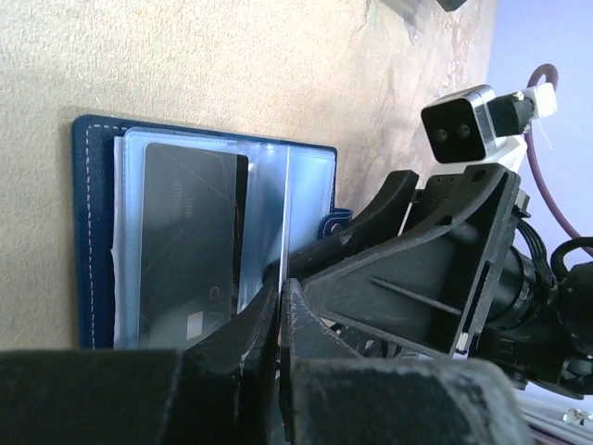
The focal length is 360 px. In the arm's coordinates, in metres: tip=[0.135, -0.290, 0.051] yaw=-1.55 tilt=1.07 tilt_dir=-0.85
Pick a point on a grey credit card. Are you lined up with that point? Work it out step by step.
Grey credit card: pixel (195, 185)
Where the gripper would land, going straight down: (226, 270)
Error right in the image: about -0.015 m
Error up in the image: about 0.040 m
Image right, in the arm's axes = (cos(yaw), sin(yaw)) = (cos(-1.55), sin(-1.55)) = (0.021, -1.000)
Image up, in the arm's axes = (-sin(yaw), cos(yaw)) = (1.000, 0.021)
Move = error right * image right + error up * image up = -0.015 * (0.021, -1.000) + 0.040 * (1.000, 0.021) = (0.040, 0.016) m
New position = tip + move = (0.135, -0.290) + (0.040, 0.016) = (0.175, -0.274) m
Length of the move = sqrt(0.040^2 + 0.016^2) = 0.043 m
Lined up (within 0.02 m)? 0.043 >= 0.02, so no
